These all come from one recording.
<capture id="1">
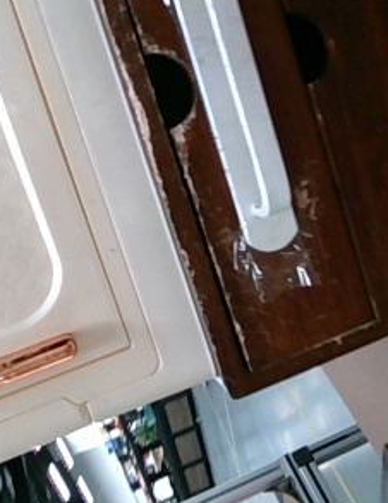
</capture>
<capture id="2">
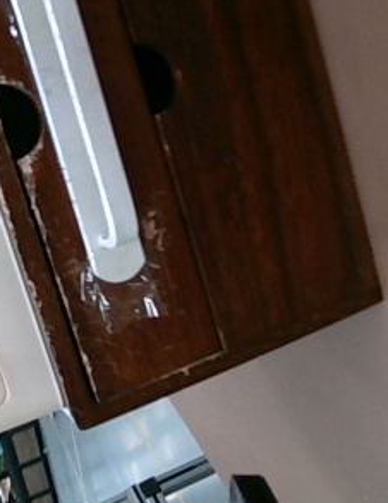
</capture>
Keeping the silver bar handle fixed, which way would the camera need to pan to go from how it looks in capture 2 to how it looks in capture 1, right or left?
left

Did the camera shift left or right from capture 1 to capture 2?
right

